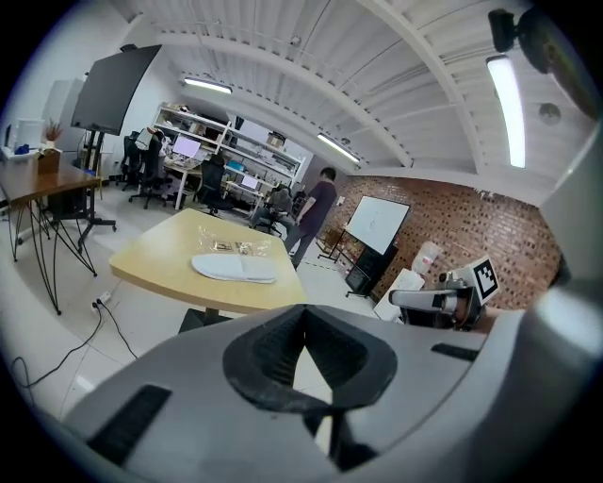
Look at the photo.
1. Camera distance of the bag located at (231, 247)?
It's about 57 centimetres away.
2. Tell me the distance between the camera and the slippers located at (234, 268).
42 centimetres from the camera.
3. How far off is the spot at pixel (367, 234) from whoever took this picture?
Looks like 247 centimetres.
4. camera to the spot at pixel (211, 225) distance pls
Somewhere near 65 centimetres.
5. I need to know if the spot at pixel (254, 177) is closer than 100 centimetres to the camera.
no
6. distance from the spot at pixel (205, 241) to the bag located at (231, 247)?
It's about 11 centimetres.
